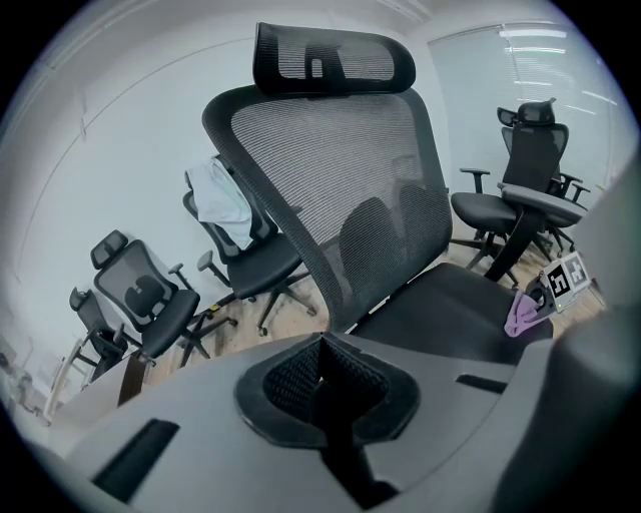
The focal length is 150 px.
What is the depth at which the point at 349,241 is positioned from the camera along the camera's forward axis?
0.867ft

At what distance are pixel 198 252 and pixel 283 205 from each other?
1.24m

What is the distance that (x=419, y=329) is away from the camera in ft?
1.06

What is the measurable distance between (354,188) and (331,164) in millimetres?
58

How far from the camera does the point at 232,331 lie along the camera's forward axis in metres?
1.05

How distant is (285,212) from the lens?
21.5cm

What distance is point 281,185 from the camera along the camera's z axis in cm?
20.9

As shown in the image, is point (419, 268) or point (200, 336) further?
point (200, 336)

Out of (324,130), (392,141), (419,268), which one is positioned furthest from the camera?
(419,268)

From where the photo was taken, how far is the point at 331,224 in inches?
9.68

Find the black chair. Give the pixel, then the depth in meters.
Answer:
[331,171], 0.233 meters

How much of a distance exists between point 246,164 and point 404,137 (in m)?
0.34

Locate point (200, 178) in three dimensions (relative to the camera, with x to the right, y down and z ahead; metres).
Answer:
(-0.769, -0.510, 0.754)

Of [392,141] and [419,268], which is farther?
[419,268]

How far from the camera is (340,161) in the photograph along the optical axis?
9.25 inches

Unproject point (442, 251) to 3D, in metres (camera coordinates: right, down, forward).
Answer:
(0.379, -0.020, 0.400)

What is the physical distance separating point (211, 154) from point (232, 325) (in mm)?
1298

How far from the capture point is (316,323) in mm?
940
